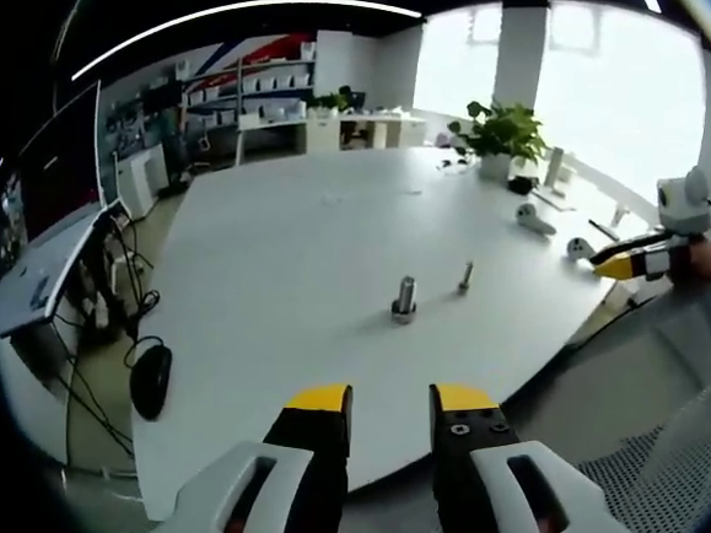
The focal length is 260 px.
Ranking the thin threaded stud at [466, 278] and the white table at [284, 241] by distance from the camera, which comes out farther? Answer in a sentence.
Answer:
As for the thin threaded stud at [466, 278] and the white table at [284, 241], the farther away is the white table.
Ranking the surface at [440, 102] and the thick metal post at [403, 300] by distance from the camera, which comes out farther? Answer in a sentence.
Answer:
As for the surface at [440, 102] and the thick metal post at [403, 300], the farther away is the surface at [440, 102].
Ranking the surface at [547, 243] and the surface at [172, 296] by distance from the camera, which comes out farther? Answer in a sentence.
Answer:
As for the surface at [547, 243] and the surface at [172, 296], the farther away is the surface at [547, 243].
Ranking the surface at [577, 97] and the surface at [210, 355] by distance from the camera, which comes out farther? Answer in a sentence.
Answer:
As for the surface at [577, 97] and the surface at [210, 355], the farther away is the surface at [577, 97].
